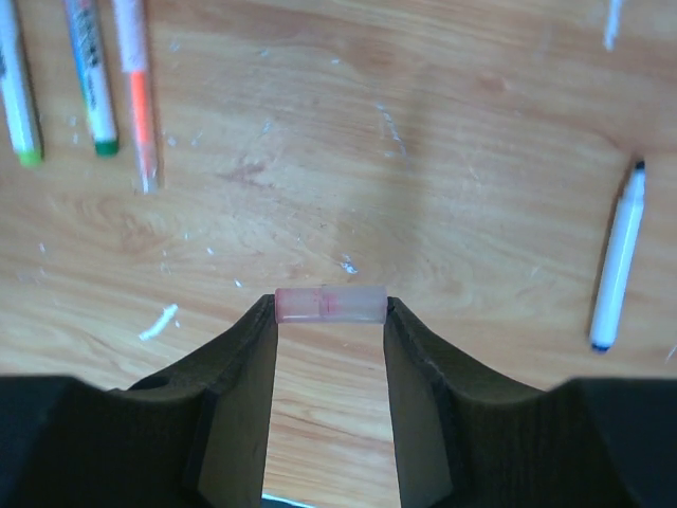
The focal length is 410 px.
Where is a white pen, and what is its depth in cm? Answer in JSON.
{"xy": [630, 205], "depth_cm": 16.6}
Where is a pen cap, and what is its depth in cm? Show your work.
Location: (328, 304)
Edge pixels: (275, 304), (386, 304)
Span in the image = 386 − 275 = 111 px
True span ≈ 3.6 cm
Depth = focal length × true span ÷ span in the image = 410 × 3.6 ÷ 111 = 13.3 cm
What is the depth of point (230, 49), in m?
0.17
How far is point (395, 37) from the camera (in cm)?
16.2
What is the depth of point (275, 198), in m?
0.19
